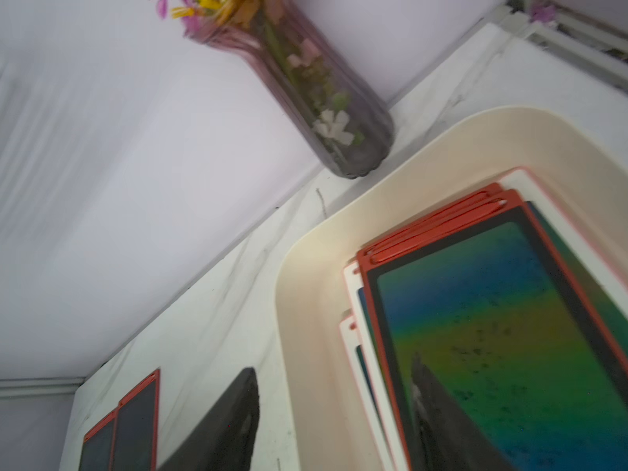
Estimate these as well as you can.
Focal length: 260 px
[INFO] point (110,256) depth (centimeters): 46.2
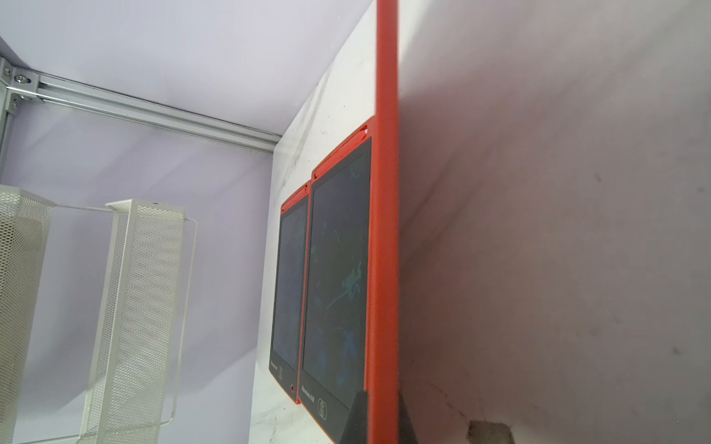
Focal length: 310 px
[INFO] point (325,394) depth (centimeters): 25.4
